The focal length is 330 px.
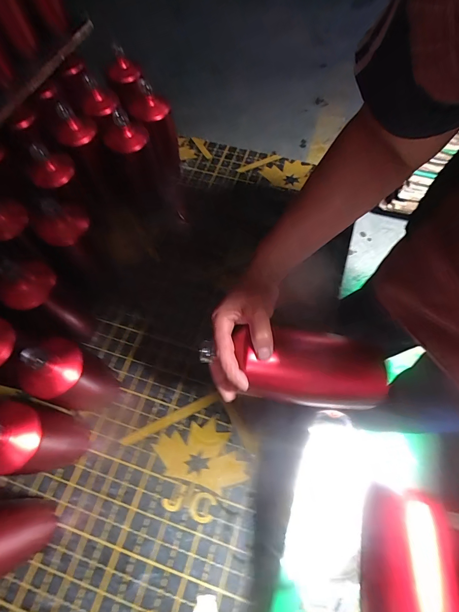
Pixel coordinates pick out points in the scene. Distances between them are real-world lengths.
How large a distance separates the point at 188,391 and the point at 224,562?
9.80 inches

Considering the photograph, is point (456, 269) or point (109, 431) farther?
point (109, 431)

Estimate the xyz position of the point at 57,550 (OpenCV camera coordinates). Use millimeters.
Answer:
(-248, 352, 469)

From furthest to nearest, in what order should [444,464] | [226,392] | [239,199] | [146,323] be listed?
[444,464] → [239,199] → [146,323] → [226,392]

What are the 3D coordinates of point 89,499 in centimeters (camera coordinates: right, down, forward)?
(-21.4, 29.6, 49.7)

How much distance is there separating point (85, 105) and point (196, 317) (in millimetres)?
444

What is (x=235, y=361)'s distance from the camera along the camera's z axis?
0.337m

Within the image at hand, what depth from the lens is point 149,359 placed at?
588mm

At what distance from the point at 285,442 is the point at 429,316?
0.959 ft

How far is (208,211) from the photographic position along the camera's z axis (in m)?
0.724

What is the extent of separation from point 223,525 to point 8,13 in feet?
2.825

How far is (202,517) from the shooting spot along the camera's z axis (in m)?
0.489

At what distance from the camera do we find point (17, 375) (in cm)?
44.4

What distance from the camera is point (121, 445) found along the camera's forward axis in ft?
1.732

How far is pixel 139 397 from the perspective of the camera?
0.560 meters

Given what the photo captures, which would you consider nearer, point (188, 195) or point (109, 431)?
point (109, 431)

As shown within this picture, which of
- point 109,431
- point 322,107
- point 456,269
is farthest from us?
point 322,107

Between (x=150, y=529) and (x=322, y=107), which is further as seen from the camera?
(x=322, y=107)

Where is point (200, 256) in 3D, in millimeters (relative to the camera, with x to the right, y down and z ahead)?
(-61, -105, 680)

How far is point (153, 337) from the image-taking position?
0.608m

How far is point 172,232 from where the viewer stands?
69.8 centimetres

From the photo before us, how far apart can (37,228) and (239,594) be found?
59.2 cm

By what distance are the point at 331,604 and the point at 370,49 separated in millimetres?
983
